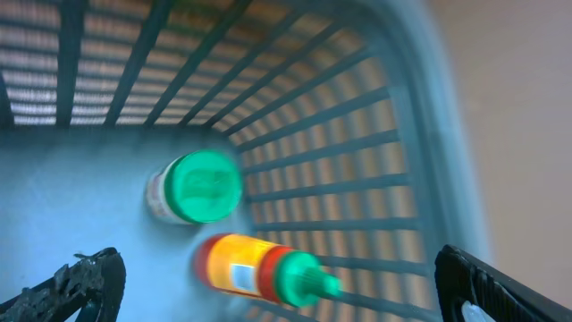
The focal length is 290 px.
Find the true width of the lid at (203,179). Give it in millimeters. About 68 millimeters.
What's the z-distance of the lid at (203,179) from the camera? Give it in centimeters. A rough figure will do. About 25 centimeters.
